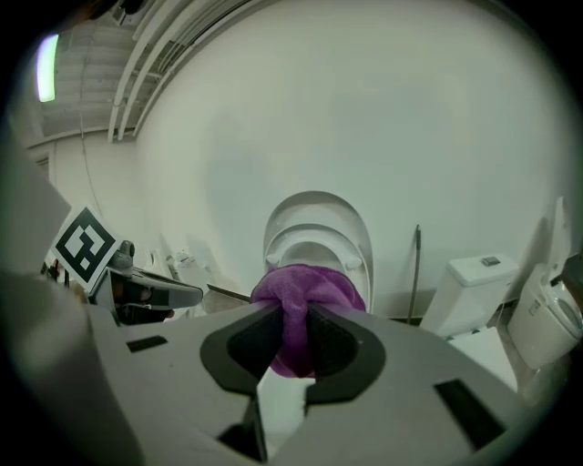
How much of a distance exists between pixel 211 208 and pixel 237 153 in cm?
51.9

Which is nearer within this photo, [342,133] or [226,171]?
[342,133]

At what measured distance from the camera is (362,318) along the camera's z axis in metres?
0.070

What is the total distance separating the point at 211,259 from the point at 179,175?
91.9 cm

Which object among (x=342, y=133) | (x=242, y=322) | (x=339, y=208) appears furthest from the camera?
(x=342, y=133)

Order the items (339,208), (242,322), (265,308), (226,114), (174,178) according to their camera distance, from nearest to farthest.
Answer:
1. (242,322)
2. (265,308)
3. (339,208)
4. (226,114)
5. (174,178)

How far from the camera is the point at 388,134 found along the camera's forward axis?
462 mm

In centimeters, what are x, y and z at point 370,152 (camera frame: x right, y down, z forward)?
(35.0, -37.2, 52.7)

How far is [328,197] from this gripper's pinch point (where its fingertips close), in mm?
349

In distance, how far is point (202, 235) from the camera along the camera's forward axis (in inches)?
47.90

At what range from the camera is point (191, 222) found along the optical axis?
1.221 meters

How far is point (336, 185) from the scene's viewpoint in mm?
642

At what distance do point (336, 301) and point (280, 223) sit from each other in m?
0.406

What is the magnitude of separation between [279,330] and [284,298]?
1.01 inches

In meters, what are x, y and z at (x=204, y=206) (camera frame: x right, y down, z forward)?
(-0.772, -0.239, 1.060)

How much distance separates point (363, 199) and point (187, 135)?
1.462m

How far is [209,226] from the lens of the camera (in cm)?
112.6

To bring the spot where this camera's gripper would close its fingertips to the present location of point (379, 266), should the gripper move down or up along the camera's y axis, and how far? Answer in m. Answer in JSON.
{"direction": "down", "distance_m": 0.133}

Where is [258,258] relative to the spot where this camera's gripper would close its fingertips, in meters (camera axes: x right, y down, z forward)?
(-0.265, 0.135, 0.925)

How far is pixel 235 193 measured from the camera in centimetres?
89.1

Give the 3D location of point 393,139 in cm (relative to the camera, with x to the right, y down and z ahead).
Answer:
(45.0, -42.2, 46.2)

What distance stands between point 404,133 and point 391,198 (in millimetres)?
315

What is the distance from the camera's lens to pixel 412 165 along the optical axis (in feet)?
1.544

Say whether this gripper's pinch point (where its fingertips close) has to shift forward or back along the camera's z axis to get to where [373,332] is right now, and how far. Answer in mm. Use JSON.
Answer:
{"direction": "back", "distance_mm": 53}

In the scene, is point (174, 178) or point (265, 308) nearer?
point (265, 308)

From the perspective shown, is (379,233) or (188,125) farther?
(188,125)

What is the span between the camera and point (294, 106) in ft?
1.815
